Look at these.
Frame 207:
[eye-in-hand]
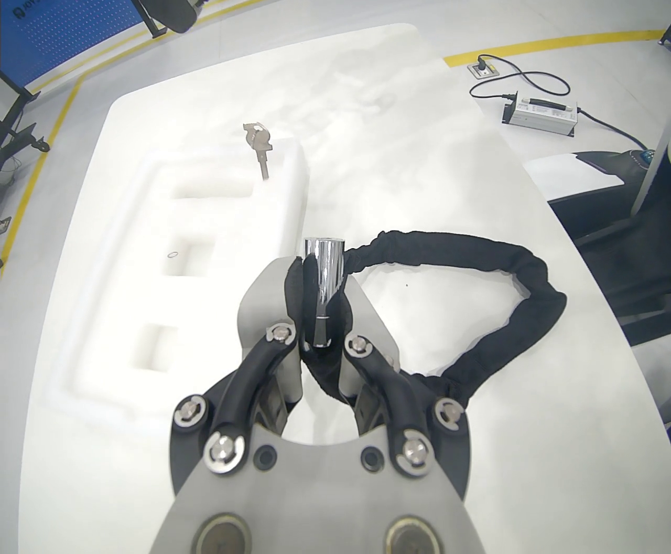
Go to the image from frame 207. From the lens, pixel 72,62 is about 2102 mm away.
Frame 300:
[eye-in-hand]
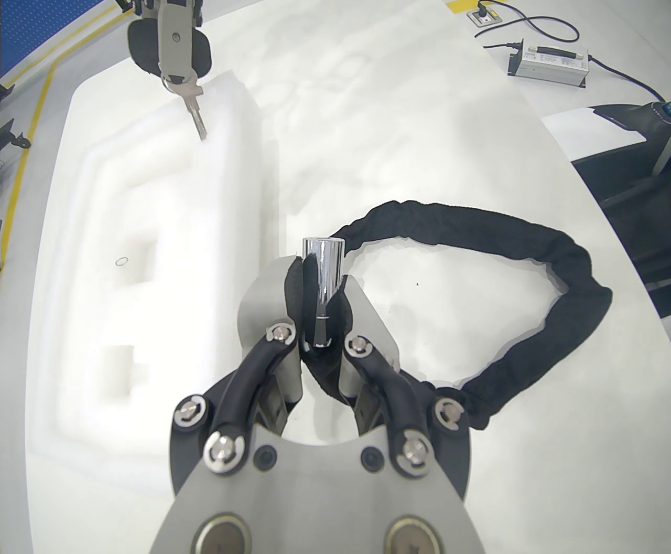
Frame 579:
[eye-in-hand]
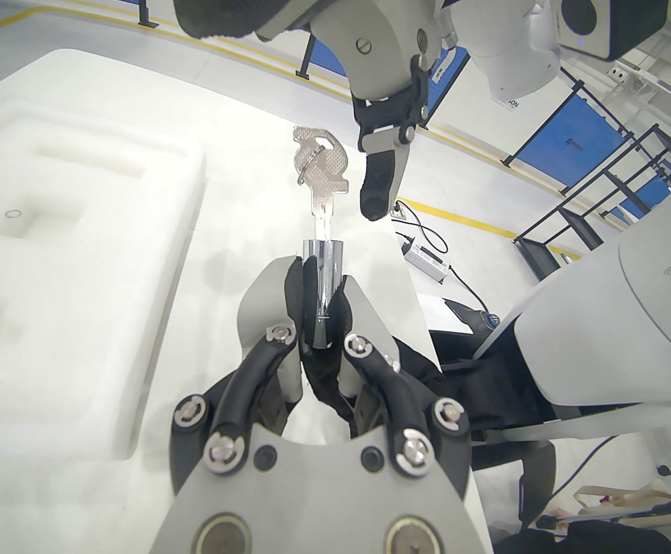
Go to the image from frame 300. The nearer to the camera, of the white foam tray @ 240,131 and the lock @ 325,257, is the lock.
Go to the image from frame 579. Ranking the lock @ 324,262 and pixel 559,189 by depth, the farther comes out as pixel 559,189.
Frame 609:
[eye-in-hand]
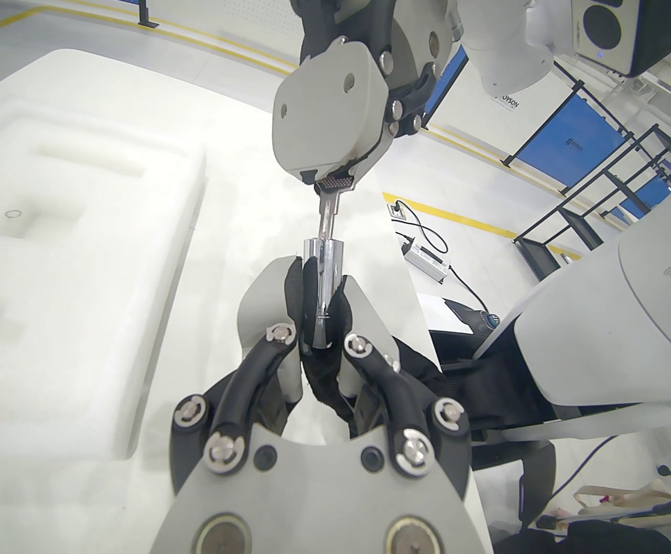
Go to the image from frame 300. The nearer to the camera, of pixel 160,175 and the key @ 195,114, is the key @ 195,114.
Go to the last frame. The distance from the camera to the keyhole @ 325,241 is 111 mm.
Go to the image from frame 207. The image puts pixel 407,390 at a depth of 71 mm.
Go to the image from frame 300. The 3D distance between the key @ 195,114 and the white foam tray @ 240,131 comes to 48 mm.
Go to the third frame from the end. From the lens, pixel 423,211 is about 203 mm away.
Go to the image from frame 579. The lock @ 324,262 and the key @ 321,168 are 41 mm apart.
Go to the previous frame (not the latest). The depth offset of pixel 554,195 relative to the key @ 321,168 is 3140 mm.
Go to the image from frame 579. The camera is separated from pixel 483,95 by 2655 mm.
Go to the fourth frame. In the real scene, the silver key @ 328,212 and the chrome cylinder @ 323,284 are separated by 32 mm, point to point.
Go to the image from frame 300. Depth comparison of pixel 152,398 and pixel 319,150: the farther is pixel 319,150.
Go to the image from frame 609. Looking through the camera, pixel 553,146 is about 3027 mm away.
